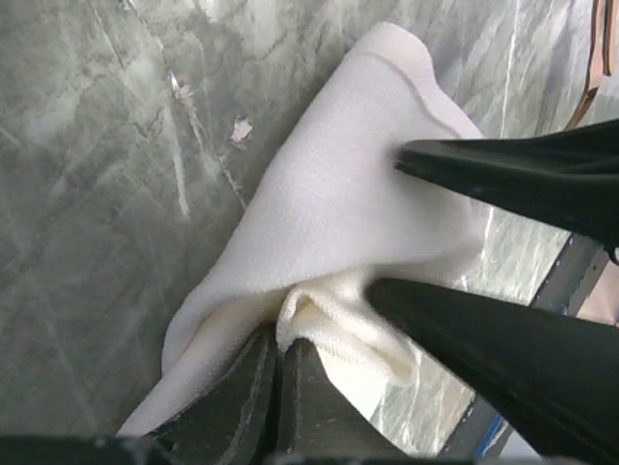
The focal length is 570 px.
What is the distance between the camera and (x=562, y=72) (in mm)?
273

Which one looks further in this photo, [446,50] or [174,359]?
[446,50]

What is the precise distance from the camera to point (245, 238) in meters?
0.13

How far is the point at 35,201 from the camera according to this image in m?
0.10

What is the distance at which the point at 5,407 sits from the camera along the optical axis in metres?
0.10

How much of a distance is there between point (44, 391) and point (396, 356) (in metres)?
0.09

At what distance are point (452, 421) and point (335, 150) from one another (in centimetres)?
23.5

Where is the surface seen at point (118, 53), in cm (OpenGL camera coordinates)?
(-3.3, 3.1, -10.0)

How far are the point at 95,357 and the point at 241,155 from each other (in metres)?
0.05

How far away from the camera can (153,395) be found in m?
0.13

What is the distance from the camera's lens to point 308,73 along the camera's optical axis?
138mm

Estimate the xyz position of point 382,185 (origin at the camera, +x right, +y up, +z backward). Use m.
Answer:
(0.017, 0.011, -0.136)

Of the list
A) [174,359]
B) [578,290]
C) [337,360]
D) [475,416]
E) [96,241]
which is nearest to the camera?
[96,241]

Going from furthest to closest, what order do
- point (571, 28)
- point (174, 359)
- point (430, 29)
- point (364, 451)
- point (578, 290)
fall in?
point (578, 290)
point (571, 28)
point (430, 29)
point (174, 359)
point (364, 451)

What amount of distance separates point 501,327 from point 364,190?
46 mm

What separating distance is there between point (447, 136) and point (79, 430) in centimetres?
11.1

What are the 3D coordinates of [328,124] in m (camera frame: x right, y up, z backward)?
(0.004, 0.025, -0.135)

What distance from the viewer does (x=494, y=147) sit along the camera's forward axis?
0.13 metres

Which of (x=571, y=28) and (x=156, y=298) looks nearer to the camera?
(x=156, y=298)

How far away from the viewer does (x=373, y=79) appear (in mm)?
139

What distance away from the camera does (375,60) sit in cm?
14.1

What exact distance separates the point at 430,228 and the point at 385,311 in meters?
0.02

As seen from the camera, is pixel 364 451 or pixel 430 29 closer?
pixel 364 451
